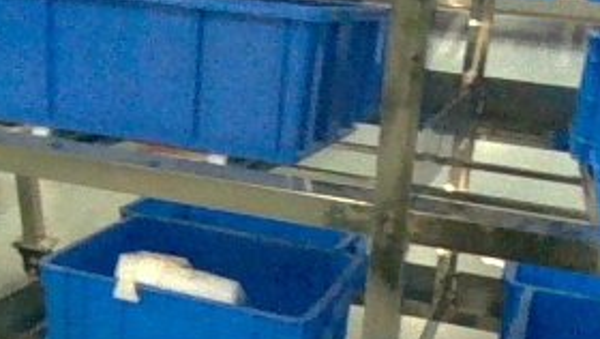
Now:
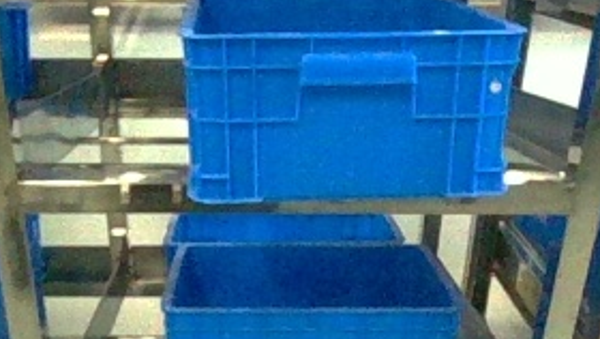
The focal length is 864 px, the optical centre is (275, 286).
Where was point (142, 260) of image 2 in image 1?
[464, 287]
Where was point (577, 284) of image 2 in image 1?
out of view
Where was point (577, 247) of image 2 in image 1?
out of view
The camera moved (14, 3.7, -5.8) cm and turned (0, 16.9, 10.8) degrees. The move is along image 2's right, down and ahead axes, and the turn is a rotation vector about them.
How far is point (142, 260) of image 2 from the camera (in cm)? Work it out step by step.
Match in image 1: (464, 287)
Lens distortion: small
Corrected for the turn = (464, 287) rotated by (0, -16.9, -10.8) degrees = (204, 276)
Parallax in x = 204 − 142 = 62 px
Pixels from centre = 204 − 275 = -71 px
Depth = (focal length × move right − pixels from centre × move ahead) / parallax = (864 × 14 − (-71) × (-5.8)) / 62 = (12096 − 411.8) / 62 = 11684.2 / 62 = 188.5 cm
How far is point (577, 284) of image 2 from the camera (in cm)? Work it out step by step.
Match in image 1: out of view, so can't triangulate
Estimated depth ≈ 102.7 cm
